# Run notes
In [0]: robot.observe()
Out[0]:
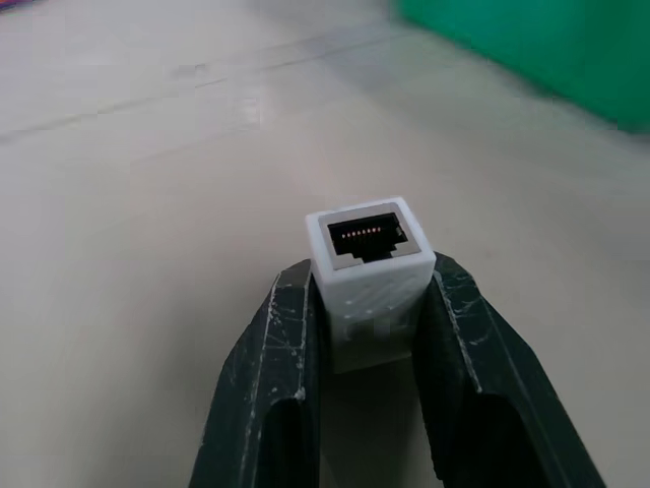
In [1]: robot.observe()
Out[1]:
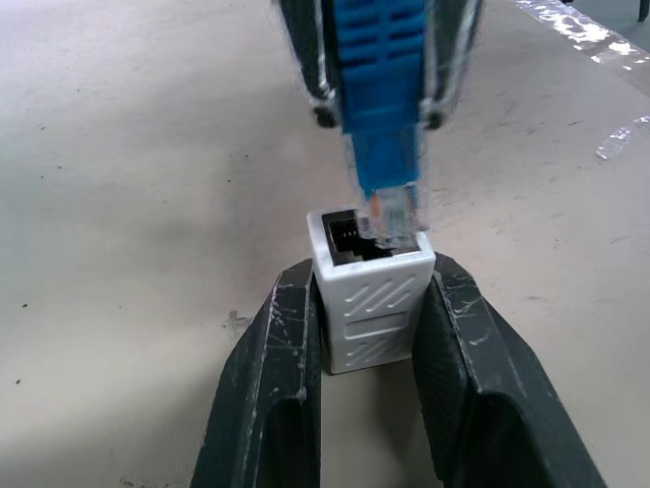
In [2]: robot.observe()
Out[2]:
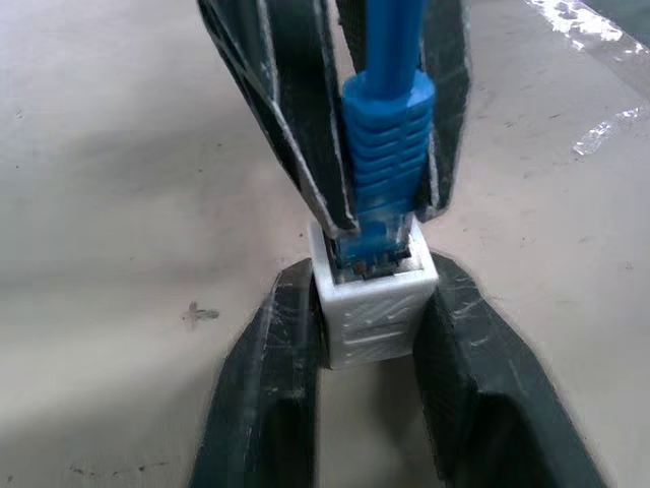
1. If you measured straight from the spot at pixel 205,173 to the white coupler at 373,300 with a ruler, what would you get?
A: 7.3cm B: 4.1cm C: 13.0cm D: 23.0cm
A
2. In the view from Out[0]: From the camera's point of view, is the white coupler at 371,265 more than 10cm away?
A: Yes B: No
B
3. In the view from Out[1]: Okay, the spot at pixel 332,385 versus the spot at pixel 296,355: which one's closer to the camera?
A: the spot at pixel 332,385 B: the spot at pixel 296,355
B
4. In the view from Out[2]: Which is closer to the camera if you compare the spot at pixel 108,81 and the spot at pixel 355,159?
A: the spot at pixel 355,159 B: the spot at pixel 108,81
A
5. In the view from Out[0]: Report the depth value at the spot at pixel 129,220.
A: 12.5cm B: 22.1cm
A
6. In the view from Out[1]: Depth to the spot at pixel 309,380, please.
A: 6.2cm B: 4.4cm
A
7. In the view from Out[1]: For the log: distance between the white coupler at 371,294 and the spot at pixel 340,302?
0.6cm
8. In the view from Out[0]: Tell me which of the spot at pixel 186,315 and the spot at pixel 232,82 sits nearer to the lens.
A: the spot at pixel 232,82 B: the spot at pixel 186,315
B
